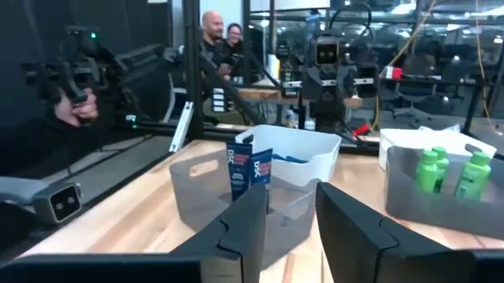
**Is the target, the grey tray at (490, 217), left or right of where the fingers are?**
right

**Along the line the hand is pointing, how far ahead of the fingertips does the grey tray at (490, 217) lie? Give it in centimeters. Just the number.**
24

